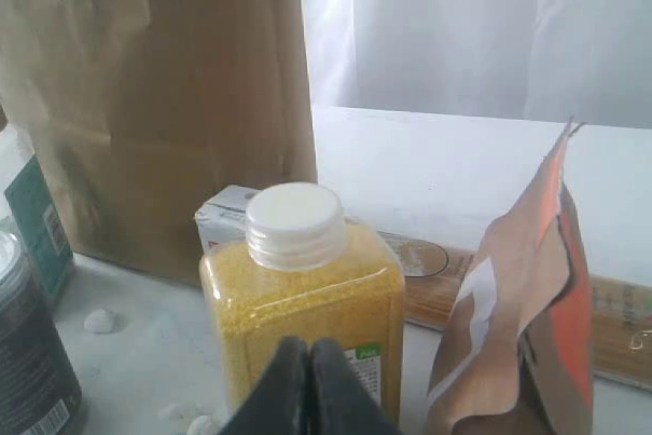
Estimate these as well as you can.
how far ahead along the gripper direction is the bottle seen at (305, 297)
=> 8.8cm.
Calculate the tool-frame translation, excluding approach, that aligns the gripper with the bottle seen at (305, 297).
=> Right: 0.1cm; down: 2.5cm.
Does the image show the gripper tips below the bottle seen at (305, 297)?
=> Yes.
